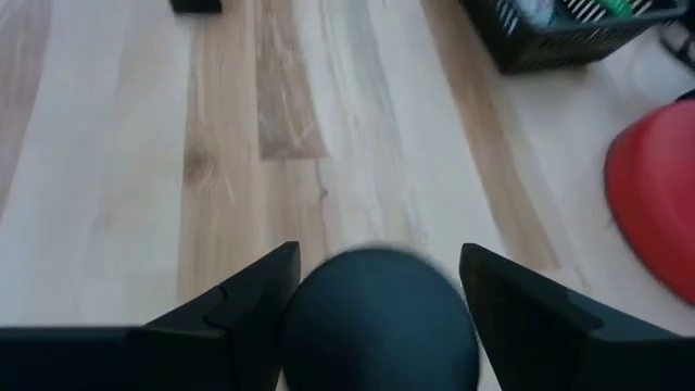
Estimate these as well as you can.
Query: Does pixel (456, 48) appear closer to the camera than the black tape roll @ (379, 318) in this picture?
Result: No.
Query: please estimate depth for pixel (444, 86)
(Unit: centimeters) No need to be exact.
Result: Approximately 25 centimeters.
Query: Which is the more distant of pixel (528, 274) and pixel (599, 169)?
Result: Pixel (599, 169).
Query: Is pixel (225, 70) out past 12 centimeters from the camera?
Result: Yes.
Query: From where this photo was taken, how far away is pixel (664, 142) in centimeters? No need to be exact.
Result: Approximately 21 centimeters.
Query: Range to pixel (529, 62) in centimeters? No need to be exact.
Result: Approximately 24 centimeters.
